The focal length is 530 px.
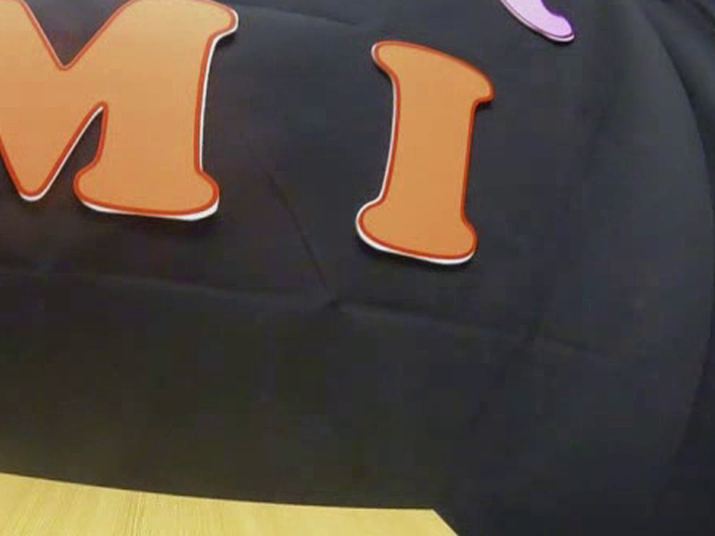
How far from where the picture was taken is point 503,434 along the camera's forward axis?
2.078 feet

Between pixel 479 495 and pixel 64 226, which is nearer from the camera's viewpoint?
pixel 64 226

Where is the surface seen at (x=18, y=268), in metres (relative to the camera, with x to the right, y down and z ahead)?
(-0.330, -0.014, 0.431)

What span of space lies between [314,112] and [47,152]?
0.276 metres

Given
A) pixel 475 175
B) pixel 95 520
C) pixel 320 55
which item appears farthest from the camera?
pixel 475 175

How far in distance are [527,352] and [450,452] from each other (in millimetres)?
171

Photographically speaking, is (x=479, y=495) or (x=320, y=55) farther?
(x=479, y=495)

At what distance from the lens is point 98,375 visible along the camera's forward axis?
1.537 feet

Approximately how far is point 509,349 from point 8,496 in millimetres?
624

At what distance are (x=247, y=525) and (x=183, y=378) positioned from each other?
0.661ft

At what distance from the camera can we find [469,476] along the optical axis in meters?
0.629

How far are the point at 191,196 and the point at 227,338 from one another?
16.8cm

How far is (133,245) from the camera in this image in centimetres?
46.9

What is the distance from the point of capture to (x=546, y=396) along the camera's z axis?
64.6 centimetres

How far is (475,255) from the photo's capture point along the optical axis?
0.596m

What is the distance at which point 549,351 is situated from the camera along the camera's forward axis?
64.1 cm

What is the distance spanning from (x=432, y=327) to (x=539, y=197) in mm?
241

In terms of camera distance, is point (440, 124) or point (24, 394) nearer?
point (24, 394)

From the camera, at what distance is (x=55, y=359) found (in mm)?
452

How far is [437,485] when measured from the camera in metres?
0.619

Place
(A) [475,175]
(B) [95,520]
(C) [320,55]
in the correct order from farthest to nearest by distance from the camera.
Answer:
(A) [475,175], (C) [320,55], (B) [95,520]

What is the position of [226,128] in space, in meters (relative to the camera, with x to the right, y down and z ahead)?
(-0.117, -0.162, 0.497)

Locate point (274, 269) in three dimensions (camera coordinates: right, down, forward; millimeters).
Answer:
(-84, 2, 519)
